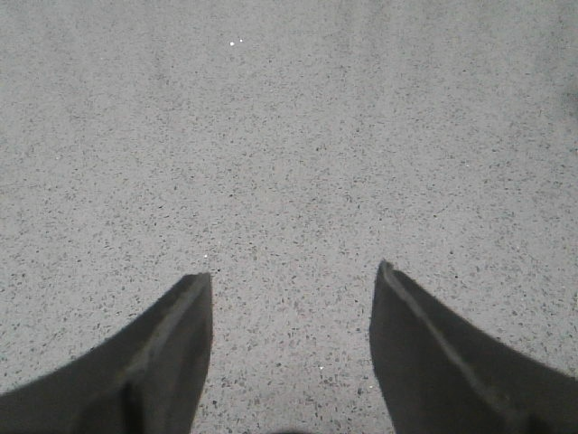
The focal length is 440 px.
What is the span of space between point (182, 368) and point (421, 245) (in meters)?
0.259

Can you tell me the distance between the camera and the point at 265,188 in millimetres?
368

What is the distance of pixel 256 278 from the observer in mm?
313

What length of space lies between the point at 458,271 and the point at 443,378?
24.7cm

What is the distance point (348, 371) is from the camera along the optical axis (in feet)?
0.881

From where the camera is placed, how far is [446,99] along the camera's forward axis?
429 mm

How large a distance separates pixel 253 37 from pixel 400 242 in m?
0.319

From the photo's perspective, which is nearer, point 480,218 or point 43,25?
point 480,218

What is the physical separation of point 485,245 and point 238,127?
23.6 cm

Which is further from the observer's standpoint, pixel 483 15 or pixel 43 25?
pixel 43 25

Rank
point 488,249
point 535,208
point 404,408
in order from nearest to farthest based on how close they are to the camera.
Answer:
point 404,408
point 488,249
point 535,208

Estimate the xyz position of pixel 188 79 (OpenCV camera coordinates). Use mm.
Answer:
(-108, -125, 474)

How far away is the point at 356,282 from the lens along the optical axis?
307 millimetres

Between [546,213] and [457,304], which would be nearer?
[457,304]

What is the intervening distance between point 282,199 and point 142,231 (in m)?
0.112

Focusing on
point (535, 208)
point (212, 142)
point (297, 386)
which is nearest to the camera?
point (297, 386)

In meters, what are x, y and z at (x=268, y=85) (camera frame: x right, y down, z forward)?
(-0.022, -0.115, 0.459)

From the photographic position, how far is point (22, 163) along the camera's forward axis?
1.321ft

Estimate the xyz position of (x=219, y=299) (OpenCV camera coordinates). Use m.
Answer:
(-0.048, 0.070, 0.304)

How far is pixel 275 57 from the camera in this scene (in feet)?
1.614

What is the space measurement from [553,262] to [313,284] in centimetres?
16.6

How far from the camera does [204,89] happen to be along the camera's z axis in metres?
0.461

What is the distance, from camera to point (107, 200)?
36.8cm
